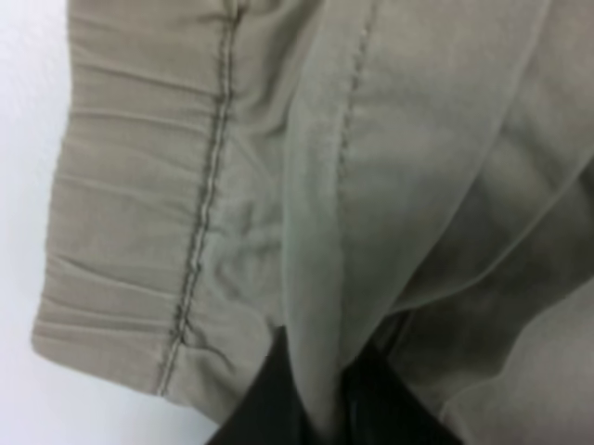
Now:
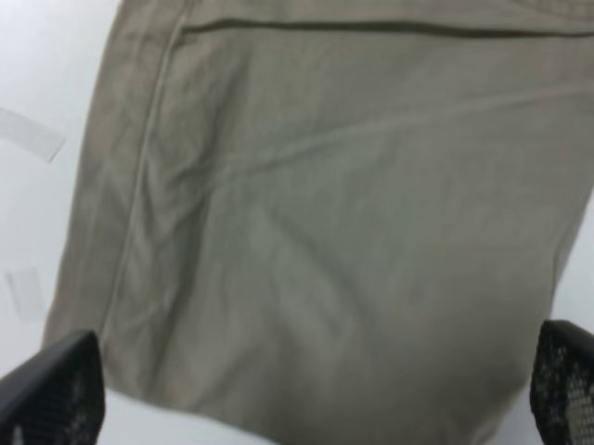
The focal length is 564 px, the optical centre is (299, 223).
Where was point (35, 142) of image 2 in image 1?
out of view
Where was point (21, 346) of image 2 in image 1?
out of view
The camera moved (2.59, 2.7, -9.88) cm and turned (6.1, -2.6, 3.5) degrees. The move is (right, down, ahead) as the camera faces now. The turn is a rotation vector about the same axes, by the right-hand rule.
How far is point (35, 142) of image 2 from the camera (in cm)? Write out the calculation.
In image 1: out of view, so can't triangulate
Depth by eye ≈ 26.4 cm
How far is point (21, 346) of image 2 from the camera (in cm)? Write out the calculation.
In image 1: out of view, so can't triangulate
Depth by eye ≈ 28.4 cm
